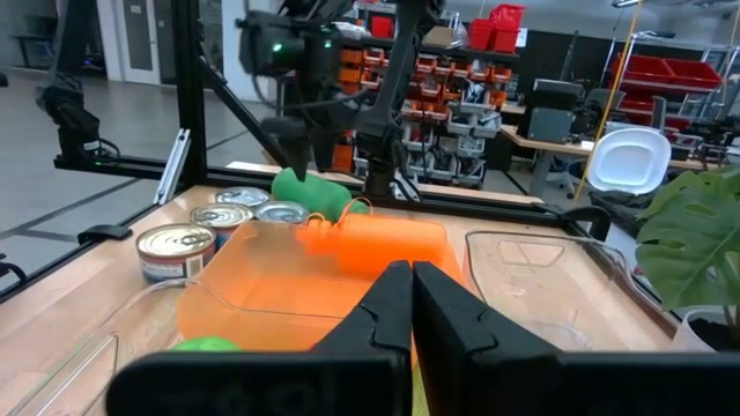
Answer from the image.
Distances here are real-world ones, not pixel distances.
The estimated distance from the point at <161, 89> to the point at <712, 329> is 5.82 meters.
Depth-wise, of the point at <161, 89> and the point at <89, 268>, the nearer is the point at <89, 268>.
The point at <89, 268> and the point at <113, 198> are 2.38 meters apart.
